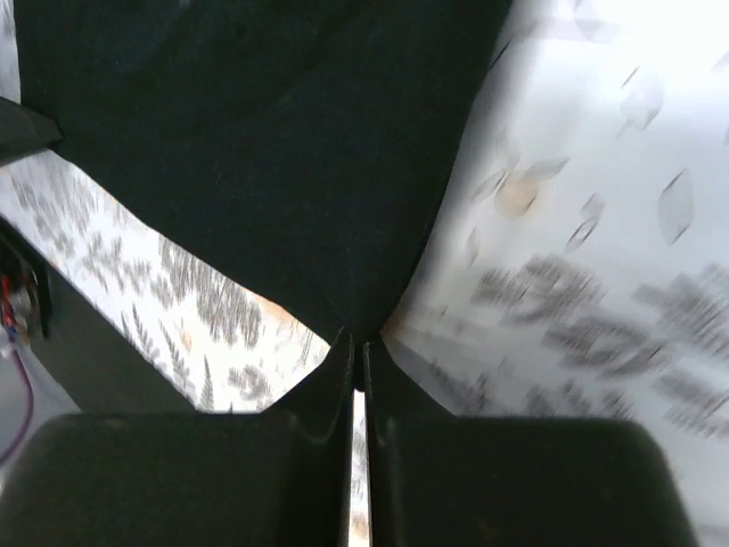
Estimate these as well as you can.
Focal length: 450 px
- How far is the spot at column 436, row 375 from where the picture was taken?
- 145mm
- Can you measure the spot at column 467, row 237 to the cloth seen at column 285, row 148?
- 73mm
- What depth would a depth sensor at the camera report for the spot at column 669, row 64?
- 91mm
